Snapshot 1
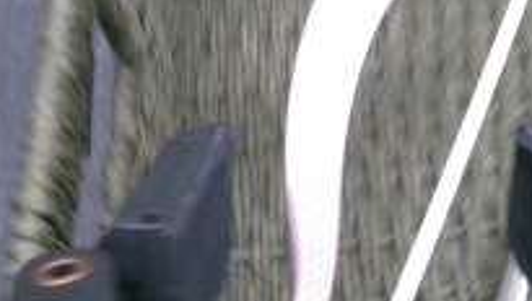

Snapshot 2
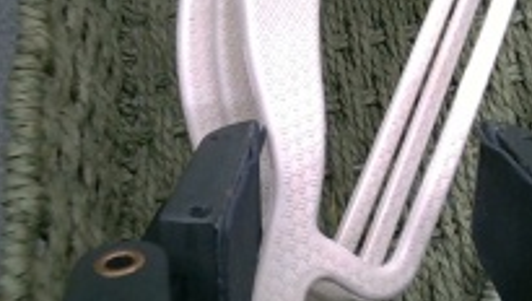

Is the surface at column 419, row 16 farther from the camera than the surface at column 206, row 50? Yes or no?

yes

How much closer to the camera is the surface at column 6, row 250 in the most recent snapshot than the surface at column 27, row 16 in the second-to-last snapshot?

100.1 centimeters

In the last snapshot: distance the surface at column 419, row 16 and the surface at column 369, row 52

2.4 centimeters

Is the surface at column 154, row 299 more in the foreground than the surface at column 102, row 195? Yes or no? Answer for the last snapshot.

yes

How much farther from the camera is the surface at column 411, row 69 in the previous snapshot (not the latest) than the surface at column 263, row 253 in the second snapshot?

13.9 centimeters

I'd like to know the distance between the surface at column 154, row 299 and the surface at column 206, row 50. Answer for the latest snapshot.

6.4 centimeters

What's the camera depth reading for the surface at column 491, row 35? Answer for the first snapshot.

23.9 centimeters

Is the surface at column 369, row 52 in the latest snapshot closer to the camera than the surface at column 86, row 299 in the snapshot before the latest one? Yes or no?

no

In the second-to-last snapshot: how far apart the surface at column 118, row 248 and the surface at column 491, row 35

21.4 centimeters

